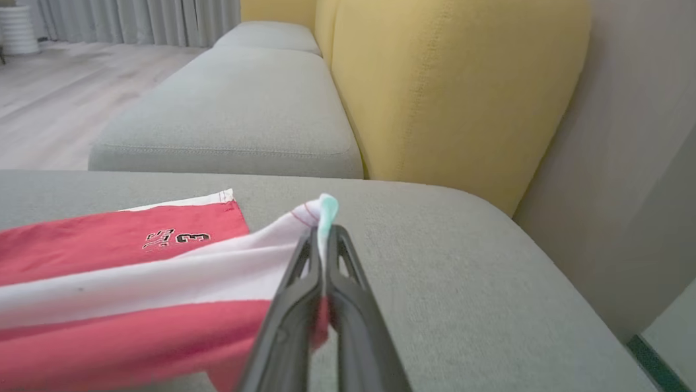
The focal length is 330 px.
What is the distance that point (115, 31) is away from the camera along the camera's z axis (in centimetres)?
309.1

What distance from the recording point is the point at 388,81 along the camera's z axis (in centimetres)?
65.7

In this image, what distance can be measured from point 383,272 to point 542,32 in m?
0.470

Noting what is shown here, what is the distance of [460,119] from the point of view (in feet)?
1.920

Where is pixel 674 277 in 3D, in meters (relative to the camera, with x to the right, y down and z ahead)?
(0.605, 0.151, 0.619)

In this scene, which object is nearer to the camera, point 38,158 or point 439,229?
point 439,229

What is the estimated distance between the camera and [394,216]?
0.425 m

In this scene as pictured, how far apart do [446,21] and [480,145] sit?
0.219 metres

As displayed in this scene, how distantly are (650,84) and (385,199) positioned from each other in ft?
1.396

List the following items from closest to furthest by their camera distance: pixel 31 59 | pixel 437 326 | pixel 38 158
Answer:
pixel 437 326
pixel 38 158
pixel 31 59

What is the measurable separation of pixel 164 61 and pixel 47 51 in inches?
42.79

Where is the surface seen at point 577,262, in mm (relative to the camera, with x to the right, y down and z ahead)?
(410, 120, 604)

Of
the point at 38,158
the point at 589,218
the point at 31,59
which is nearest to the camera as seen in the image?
the point at 589,218

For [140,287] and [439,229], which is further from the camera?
[439,229]

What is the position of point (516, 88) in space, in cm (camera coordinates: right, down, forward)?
(27.9, -17.8, 56.8)

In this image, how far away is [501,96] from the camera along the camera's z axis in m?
0.572

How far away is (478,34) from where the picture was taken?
522mm

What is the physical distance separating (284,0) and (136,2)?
165.0cm

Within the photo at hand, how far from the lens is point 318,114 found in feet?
2.617

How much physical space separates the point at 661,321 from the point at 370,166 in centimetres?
67.4

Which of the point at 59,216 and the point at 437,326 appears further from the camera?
the point at 59,216

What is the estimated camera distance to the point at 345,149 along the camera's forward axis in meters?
0.706

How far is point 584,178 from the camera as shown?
1.963 feet
